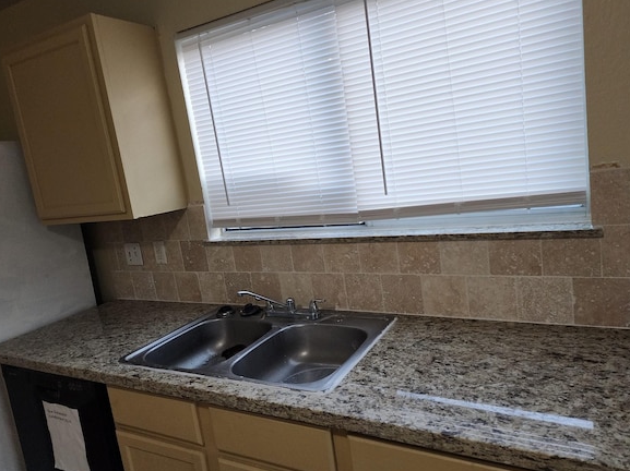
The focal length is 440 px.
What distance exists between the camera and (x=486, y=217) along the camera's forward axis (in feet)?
4.86

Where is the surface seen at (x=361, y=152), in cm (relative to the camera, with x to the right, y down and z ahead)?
(17, -30, 161)

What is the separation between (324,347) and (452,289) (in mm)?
520

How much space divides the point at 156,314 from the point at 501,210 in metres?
1.52

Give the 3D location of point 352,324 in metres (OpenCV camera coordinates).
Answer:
(0.14, 0.32, 1.62)

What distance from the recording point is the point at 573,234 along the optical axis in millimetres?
1280

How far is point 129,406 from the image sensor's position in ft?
4.88

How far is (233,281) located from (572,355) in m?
1.33

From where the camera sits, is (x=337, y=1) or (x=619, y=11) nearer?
(x=619, y=11)

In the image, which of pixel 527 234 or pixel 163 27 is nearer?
pixel 527 234

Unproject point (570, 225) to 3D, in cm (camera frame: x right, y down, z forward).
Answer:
(77, -3, 133)

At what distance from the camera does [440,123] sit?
4.76 ft

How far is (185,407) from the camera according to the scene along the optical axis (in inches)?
53.2

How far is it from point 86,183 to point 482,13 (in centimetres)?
161

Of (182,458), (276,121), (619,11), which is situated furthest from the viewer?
(276,121)

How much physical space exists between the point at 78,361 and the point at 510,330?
4.87 feet

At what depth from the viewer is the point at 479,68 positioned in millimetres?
1361

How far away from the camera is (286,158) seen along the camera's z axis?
1.78 metres

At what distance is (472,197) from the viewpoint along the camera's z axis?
145 centimetres

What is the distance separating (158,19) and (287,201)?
38.4 inches

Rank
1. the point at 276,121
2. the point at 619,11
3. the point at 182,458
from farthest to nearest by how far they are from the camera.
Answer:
1. the point at 276,121
2. the point at 182,458
3. the point at 619,11

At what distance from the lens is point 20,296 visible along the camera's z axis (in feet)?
6.71

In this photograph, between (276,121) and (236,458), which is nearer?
(236,458)
